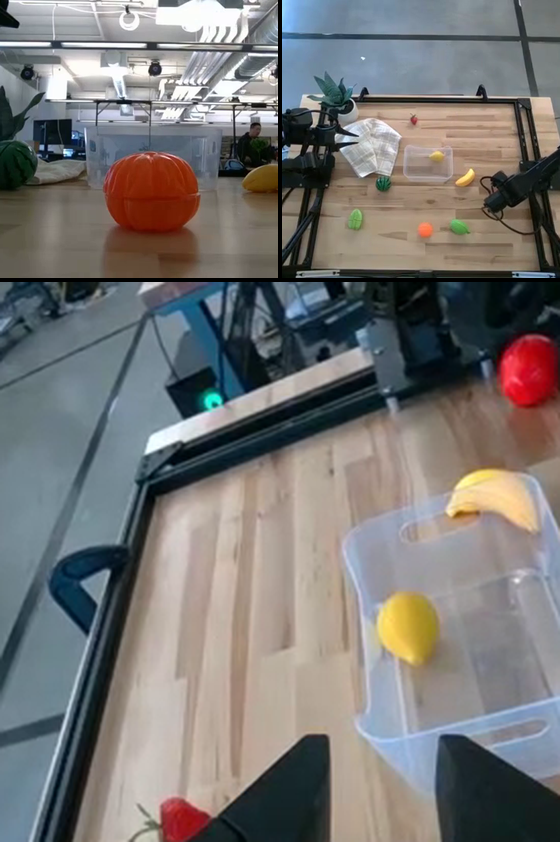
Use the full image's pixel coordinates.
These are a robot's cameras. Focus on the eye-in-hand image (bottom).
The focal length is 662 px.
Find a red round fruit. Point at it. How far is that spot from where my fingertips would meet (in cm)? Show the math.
Where the fingertips would meet: pixel (396, 770), depth ≈ 11.0 cm
Red round fruit: pixel (530, 368), depth ≈ 62.2 cm
Ahead = object depth - fingertip depth = 62.2 - 11.0 = 51.2 cm
Right of the fingertips ≈ 17.5 cm
Down from the fingertips ≈ -29.1 cm
Distance = √(ahead² + right² + down²) = √(51.2² + 17.5² + (-29.1)²) = 61.4 cm
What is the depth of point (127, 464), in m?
3.401
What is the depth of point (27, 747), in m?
2.165
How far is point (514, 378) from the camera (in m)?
0.631
